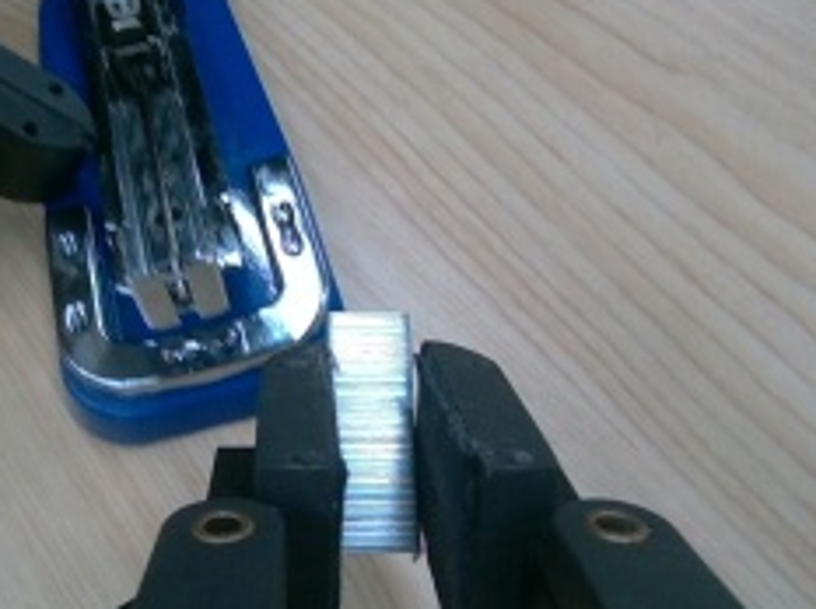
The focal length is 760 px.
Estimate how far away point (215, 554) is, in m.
0.065
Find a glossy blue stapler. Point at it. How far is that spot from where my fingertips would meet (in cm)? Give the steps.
Where the fingertips would meet: pixel (373, 414), depth: about 11.2 cm
Glossy blue stapler: pixel (194, 288), depth: about 13.4 cm
Ahead = object depth - fingertip depth = 13.4 - 11.2 = 2.2 cm
Right of the fingertips: about -3.0 cm
Down from the fingertips: about -2.1 cm
Straight-line distance = sqrt(ahead^2 + right^2 + down^2) = sqrt(2.2^2 + (-3.0)^2 + (-2.1)^2) = 4.3 cm
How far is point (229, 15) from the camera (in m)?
0.194
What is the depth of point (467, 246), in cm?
16.9
